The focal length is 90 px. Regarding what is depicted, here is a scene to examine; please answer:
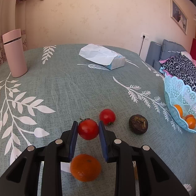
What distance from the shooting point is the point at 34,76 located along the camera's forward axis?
0.757 feet

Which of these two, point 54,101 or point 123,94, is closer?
point 54,101

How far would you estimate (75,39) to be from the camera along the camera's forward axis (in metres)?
0.851

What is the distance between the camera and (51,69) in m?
0.266

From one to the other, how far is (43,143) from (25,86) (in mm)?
166

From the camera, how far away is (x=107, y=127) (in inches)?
6.47

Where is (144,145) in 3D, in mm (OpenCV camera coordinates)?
(42, 42, 70)

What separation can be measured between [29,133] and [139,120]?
0.641 feet

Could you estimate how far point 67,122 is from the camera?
155 millimetres

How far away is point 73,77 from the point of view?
0.248 m

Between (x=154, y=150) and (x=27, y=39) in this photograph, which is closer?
(x=154, y=150)

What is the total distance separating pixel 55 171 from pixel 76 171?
52 mm

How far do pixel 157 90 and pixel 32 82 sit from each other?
393mm

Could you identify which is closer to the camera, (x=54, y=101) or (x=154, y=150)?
(x=154, y=150)

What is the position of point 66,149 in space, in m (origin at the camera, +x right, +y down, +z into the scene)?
(-0.026, 0.044, 0.070)

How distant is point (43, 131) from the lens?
0.132m

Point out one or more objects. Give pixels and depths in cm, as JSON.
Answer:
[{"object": "red tomato", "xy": [88, 129], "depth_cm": 10.9}, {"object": "worktop", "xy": [74, 90], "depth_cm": 21.5}]

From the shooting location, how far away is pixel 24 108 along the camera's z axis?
0.152 metres
